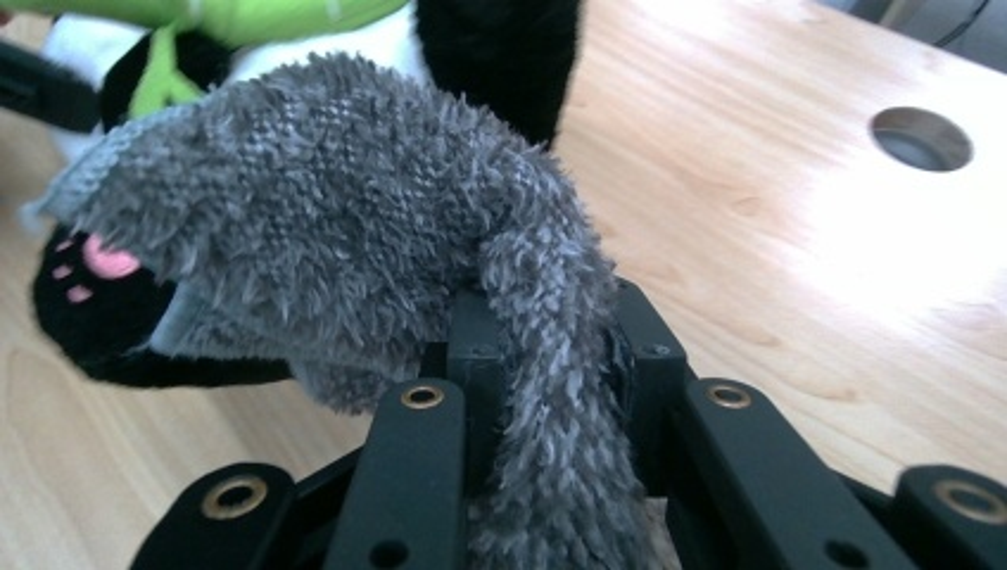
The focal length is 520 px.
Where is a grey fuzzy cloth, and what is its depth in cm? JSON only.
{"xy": [324, 195], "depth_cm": 9.4}
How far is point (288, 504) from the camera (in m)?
0.057
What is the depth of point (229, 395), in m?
0.206
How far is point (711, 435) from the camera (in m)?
0.063
